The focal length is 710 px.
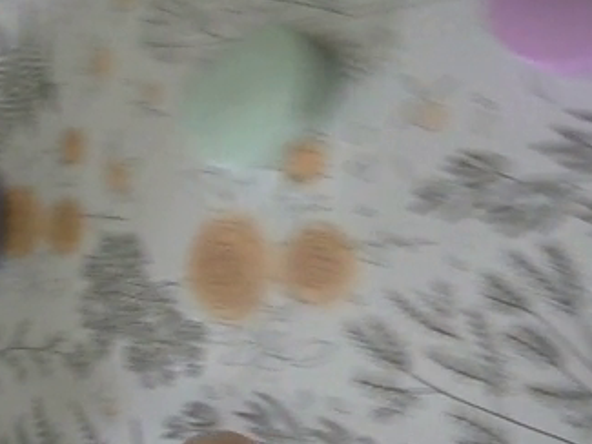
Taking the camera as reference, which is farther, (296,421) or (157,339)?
(157,339)

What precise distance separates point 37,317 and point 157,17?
0.527ft

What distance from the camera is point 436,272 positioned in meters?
0.23

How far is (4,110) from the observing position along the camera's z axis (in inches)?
14.94

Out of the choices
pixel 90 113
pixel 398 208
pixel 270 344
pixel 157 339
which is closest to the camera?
pixel 398 208

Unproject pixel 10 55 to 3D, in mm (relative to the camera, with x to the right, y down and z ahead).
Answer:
(-159, -93, 379)

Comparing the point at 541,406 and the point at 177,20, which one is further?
the point at 177,20

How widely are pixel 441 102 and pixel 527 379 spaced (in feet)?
0.29

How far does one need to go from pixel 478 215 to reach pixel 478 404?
0.06 m

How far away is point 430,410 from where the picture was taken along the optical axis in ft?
0.75

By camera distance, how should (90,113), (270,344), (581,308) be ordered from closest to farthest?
(581,308) → (270,344) → (90,113)

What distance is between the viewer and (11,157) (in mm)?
372

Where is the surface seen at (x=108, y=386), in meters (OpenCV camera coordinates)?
(-0.085, 0.075, 0.316)

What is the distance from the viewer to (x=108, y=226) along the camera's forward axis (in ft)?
1.06

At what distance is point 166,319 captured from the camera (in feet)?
0.97

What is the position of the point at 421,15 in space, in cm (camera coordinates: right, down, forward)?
(4.1, -6.8, 23.9)

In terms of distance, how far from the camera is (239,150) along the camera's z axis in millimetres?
249

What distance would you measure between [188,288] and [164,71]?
9.5 centimetres

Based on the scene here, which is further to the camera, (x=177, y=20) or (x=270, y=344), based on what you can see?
(x=177, y=20)

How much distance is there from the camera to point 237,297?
10.86 inches

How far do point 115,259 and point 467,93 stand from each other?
17.1 cm

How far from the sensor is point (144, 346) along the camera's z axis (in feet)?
1.00

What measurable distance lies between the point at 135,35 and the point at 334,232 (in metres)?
0.14
